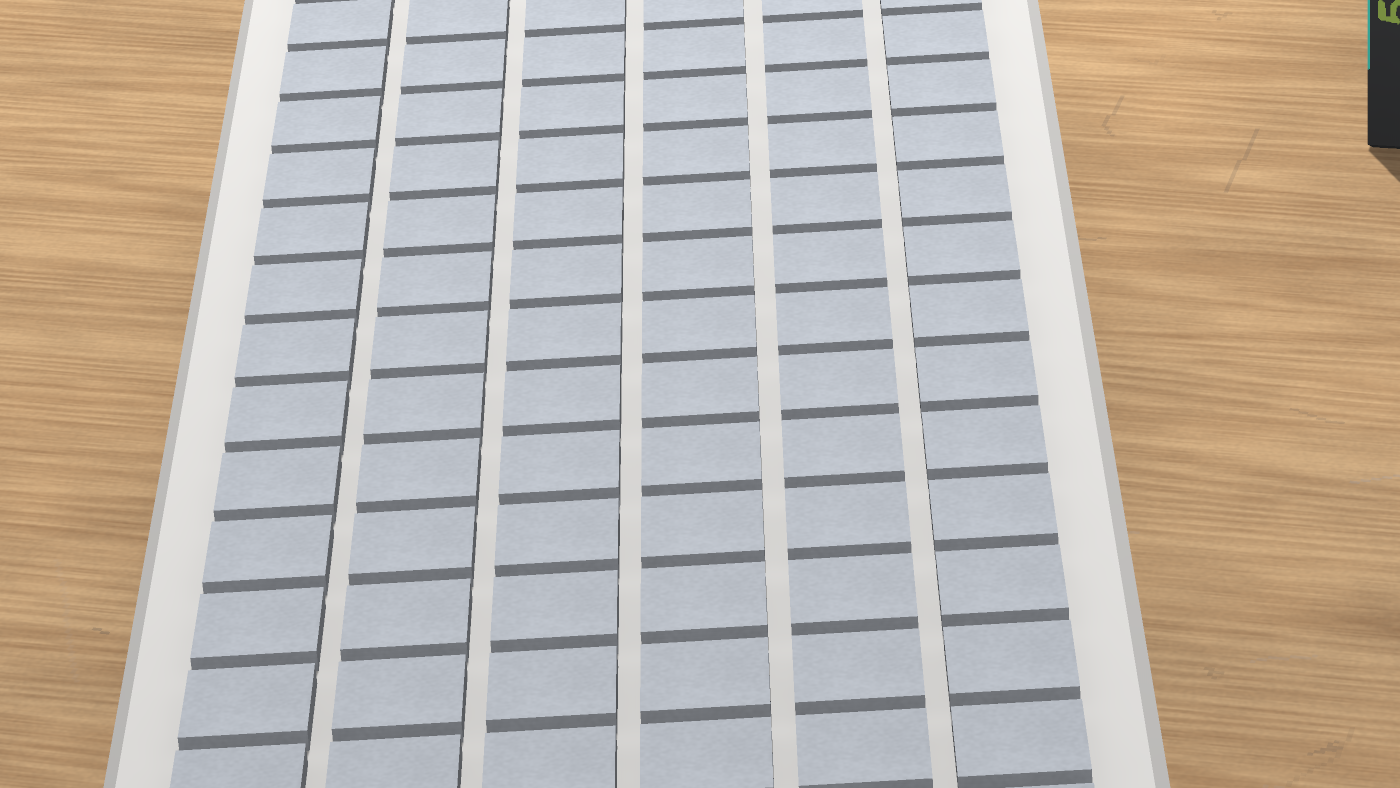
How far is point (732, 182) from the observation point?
748mm

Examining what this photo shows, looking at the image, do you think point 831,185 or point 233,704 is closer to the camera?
point 233,704

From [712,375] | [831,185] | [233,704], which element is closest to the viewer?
[233,704]

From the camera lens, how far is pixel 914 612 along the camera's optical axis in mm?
634

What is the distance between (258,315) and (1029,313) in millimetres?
110

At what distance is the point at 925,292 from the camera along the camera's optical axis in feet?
2.337

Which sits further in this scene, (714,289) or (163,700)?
(714,289)

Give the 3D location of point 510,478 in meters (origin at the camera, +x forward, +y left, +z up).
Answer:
(0.672, 0.025, -0.011)

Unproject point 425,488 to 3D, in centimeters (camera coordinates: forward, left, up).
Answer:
(67.1, 3.7, -1.3)

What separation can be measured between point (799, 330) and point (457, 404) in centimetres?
5.0

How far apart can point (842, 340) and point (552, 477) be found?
5.3 centimetres

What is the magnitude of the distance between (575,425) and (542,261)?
1.97 inches

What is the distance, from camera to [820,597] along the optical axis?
0.639 meters

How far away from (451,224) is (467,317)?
0.101 ft

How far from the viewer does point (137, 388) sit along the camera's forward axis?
73.8 cm

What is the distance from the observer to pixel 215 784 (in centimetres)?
60.8

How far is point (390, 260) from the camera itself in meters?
0.732

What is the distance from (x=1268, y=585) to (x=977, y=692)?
0.220 feet

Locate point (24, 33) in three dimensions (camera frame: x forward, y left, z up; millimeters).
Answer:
(856, 115, 61)

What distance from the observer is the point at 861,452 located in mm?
672

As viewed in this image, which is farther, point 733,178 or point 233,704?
point 733,178

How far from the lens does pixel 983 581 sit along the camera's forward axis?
0.640 meters

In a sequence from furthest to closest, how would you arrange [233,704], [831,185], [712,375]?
1. [831,185]
2. [712,375]
3. [233,704]
